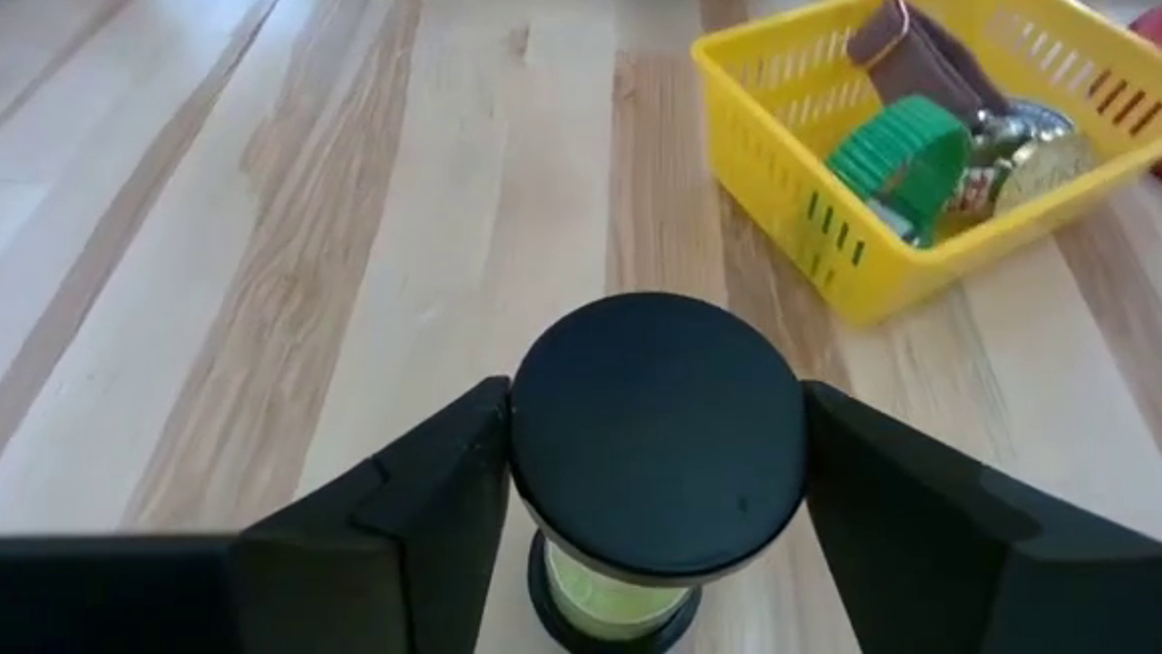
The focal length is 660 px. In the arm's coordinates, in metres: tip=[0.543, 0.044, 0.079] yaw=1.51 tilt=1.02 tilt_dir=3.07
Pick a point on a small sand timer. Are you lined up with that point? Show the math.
Small sand timer: at (653, 458)
Where the gripper would land, going straight down: (655, 405)
Offset right in the image ≈ -0.002 m
Offset up in the image ≈ -0.014 m
Image right, in the arm's axes = (cos(yaw), sin(yaw)) = (cos(1.51), sin(1.51)) = (0.061, 0.998)
Image up, in the arm's axes = (-sin(yaw), cos(yaw)) = (-0.998, 0.061)
Move = offset right * image right + offset up * image up = -0.002 * (0.061, 0.998) + (-0.014) * (-0.998, 0.061) = (0.014, -0.003) m
Goal = tip + move = (0.543, 0.044) + (0.014, -0.003) = (0.557, 0.041) m
Length of the move = sqrt(0.014^2 + (-0.003)^2) = 0.014 m
Lined up (within 0.02 m)? 0.014 < 0.02, so yes
